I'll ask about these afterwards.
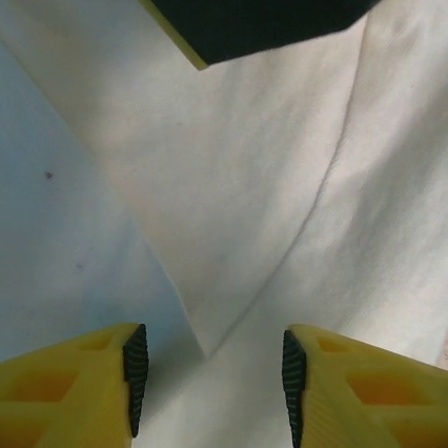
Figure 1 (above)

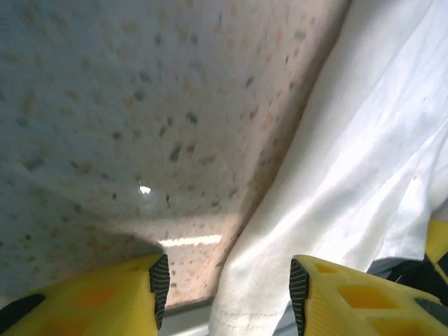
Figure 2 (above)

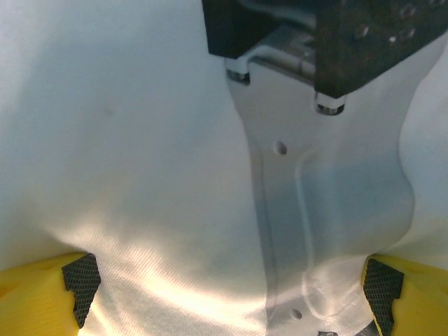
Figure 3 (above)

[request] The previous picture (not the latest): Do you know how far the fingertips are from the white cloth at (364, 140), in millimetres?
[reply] 74 millimetres
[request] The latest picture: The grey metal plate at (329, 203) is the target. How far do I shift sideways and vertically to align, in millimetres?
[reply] 30 millimetres to the right, 26 millimetres up
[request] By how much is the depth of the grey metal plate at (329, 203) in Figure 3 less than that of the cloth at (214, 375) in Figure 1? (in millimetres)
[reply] 40 millimetres
